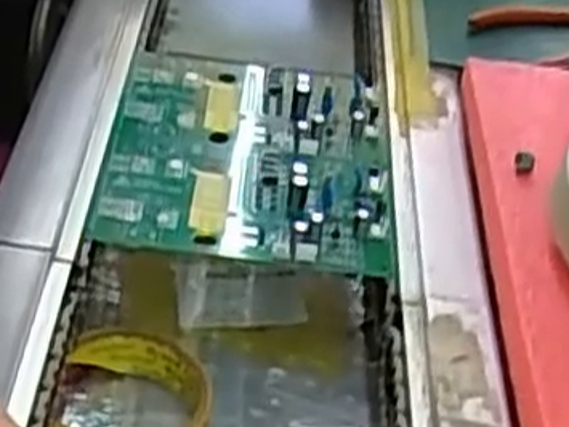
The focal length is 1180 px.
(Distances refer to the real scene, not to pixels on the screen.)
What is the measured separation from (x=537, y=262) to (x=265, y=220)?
142 millimetres

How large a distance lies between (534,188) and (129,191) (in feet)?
0.695

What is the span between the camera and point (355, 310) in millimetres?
704

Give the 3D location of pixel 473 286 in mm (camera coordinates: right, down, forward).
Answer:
(91, 35, 572)

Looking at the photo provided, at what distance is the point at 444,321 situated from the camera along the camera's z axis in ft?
1.840

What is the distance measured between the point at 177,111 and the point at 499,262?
0.714ft

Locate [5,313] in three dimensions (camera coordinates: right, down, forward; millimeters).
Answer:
(-132, 48, 557)

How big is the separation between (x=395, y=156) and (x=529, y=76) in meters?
0.093

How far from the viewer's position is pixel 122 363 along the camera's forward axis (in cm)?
62.0

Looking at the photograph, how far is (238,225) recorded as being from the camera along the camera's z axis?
0.617 metres

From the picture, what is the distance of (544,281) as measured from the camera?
560 mm

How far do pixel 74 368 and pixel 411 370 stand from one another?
0.596 ft

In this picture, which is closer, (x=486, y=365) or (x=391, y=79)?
(x=486, y=365)

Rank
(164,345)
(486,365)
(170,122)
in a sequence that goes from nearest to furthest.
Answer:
(486,365), (164,345), (170,122)

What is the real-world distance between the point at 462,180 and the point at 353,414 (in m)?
0.139

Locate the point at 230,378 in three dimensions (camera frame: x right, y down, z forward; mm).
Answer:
(-30, 90, 649)

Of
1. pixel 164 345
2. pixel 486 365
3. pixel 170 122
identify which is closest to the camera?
pixel 486 365

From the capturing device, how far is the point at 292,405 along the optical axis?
2.059 feet

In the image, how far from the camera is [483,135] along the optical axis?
0.626 metres

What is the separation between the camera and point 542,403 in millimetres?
472

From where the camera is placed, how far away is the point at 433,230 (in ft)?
2.019

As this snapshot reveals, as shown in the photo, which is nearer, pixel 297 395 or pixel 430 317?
pixel 430 317

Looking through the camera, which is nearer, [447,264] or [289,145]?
[447,264]
